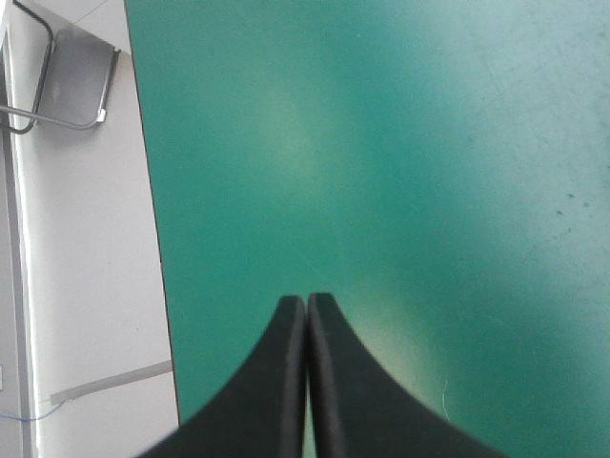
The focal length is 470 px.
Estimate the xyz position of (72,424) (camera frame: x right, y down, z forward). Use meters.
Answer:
(-0.707, 0.678, 1.476)

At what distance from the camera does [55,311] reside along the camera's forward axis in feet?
5.248

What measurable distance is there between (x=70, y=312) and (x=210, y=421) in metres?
1.706

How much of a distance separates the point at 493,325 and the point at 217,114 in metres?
0.325

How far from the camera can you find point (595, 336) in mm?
303

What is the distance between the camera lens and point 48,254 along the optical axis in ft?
5.472

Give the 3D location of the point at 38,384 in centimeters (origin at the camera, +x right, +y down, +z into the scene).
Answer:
(-87.0, 59.2, 157.8)

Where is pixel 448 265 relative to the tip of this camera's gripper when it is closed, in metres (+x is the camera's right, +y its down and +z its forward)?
(0.108, 0.014, 0.233)

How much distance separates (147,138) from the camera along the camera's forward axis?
1.749ft

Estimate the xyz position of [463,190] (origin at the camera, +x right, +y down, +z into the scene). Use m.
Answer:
(0.123, -0.011, 0.357)

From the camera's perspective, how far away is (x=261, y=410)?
0.227 feet

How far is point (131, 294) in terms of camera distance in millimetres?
1450

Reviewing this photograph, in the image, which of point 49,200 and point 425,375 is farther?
point 49,200

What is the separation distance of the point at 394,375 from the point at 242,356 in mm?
139

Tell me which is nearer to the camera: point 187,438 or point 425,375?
point 187,438

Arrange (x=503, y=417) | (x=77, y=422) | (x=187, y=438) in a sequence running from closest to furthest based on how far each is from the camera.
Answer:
1. (x=187, y=438)
2. (x=503, y=417)
3. (x=77, y=422)

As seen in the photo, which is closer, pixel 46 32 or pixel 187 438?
pixel 187 438

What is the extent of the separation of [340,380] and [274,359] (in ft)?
0.044

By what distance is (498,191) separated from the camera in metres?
0.345

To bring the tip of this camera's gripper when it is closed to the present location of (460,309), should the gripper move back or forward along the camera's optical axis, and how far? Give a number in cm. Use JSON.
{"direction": "forward", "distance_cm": 22.4}

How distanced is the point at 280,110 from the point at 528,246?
247mm

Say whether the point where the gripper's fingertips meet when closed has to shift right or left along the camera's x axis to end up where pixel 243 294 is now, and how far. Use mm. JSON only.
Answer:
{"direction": "left", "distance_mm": 55}

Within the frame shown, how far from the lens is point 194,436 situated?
6.2 cm

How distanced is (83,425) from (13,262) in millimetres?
633

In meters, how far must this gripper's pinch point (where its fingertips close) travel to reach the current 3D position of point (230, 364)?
0.335

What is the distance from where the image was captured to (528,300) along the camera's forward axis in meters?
0.324

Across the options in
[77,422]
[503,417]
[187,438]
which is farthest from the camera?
[77,422]
